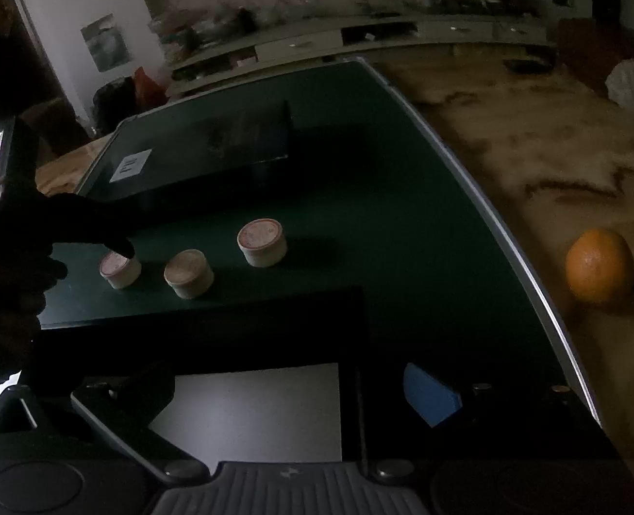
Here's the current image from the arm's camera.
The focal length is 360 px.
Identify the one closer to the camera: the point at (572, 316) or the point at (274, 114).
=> the point at (572, 316)
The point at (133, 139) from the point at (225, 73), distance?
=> 134.8 centimetres
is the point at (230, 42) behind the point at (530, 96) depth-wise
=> yes
